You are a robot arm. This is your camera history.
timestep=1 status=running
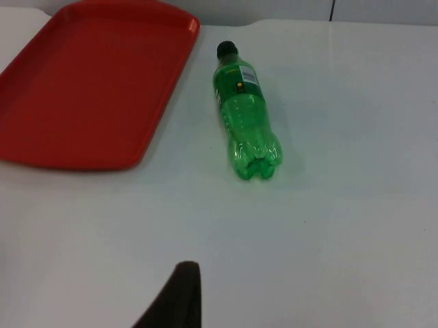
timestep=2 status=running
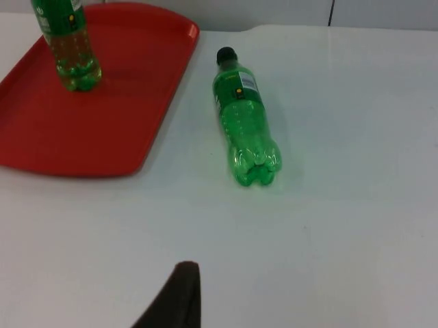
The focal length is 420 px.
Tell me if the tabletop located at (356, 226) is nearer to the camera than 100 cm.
yep

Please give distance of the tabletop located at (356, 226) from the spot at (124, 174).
27.9 cm

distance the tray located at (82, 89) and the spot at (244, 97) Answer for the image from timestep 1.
25.2 cm

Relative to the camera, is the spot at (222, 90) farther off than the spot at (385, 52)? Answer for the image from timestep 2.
nope

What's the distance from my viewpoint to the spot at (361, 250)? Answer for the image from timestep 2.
44.1 cm

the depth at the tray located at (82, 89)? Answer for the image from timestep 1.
60.8 cm

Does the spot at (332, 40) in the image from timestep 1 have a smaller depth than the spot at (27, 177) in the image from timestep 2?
nope

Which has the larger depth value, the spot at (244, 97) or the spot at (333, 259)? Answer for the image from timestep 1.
the spot at (244, 97)

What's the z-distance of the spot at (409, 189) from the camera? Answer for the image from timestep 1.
48.0 cm

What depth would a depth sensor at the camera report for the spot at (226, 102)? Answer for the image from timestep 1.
51.1 cm

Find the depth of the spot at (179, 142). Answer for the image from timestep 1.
53.9 cm

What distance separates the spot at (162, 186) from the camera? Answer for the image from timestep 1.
49.4 cm

